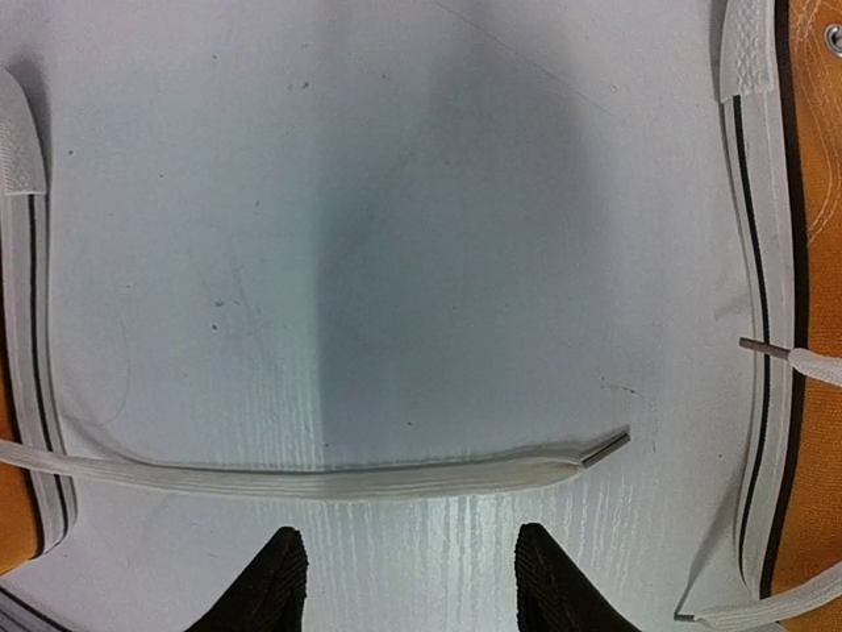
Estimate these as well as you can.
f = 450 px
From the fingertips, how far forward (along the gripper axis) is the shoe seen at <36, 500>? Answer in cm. 3.2 cm
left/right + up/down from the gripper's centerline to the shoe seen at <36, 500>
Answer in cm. 17.3 cm to the left, 5.2 cm down
